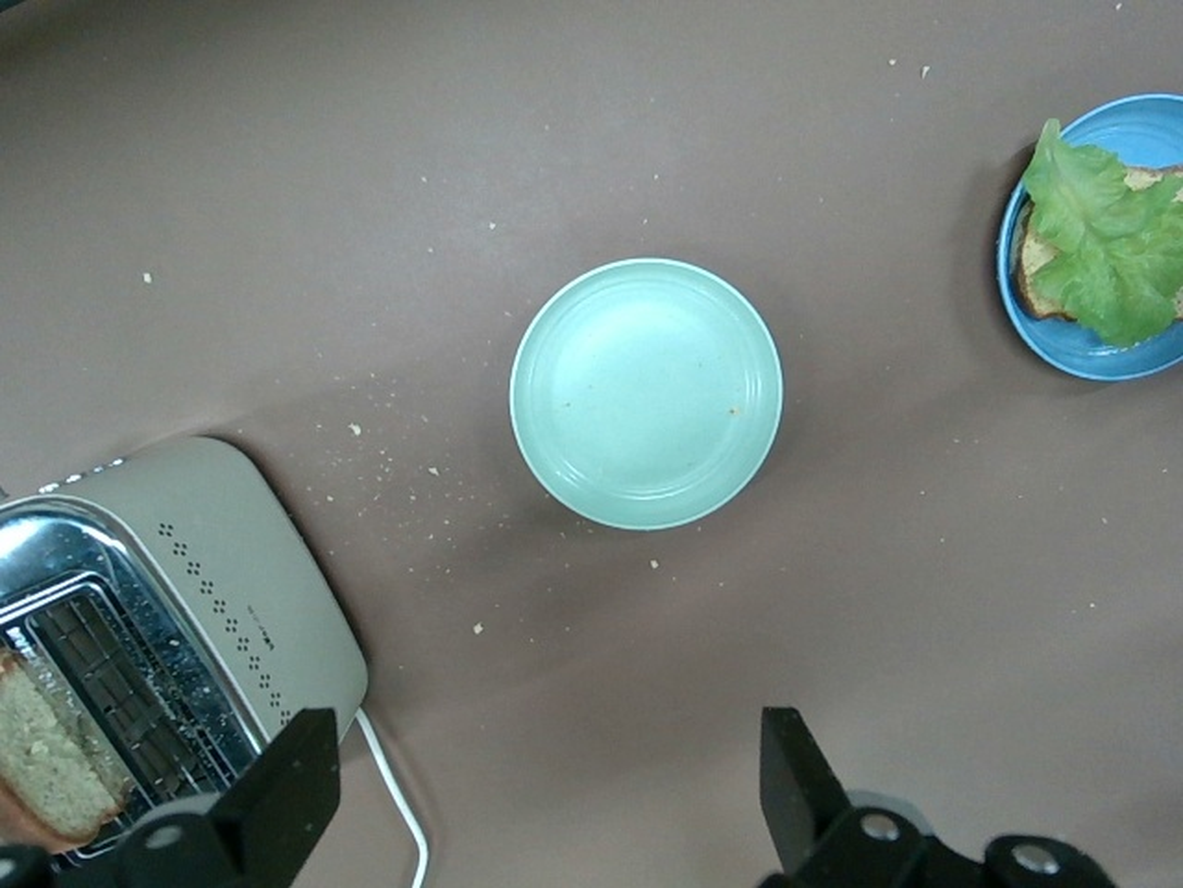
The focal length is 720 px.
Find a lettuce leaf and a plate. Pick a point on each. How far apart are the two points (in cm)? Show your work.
Lettuce leaf: pixel (1115, 276), depth ≈ 48.1 cm
Plate: pixel (647, 387), depth ≈ 53.4 cm
Difference across the image ≈ 32.1 cm
Depth difference = 53.4 − 48.1 = 5.3 cm
Distance = √(difference across the image² + depth difference²) = √(32.1² + 5.3²) = 32.5 cm
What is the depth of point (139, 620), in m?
0.372
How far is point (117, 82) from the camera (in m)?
0.477
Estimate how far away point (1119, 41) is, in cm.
50.2
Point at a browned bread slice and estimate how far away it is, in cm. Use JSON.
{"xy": [1037, 250], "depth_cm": 50.0}
